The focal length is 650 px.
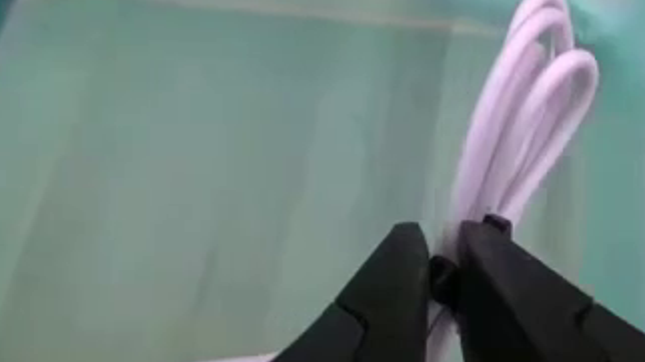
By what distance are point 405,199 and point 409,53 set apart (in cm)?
5.8

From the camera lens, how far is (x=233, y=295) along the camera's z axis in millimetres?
229

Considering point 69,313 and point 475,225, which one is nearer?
point 475,225

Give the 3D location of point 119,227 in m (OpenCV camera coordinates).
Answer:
(-0.073, 0.016, 0.242)

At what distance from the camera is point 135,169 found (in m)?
0.247

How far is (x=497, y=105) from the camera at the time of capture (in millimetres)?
114

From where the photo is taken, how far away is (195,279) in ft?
0.764

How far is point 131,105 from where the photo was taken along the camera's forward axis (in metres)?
0.255

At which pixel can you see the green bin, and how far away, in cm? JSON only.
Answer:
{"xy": [31, 173], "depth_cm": 25.3}

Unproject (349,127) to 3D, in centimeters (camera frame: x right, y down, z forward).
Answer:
(1.1, -2.0, 24.0)

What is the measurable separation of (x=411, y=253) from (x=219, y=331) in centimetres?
15.0

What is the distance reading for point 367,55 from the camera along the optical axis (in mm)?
247

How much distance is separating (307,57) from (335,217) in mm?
65

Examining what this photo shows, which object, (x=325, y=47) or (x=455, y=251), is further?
(x=325, y=47)

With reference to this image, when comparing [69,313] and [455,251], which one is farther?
[69,313]

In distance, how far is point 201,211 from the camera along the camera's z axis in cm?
23.9

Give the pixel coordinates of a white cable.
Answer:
(517, 153)

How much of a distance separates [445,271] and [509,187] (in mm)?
28

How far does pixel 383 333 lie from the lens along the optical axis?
67 millimetres
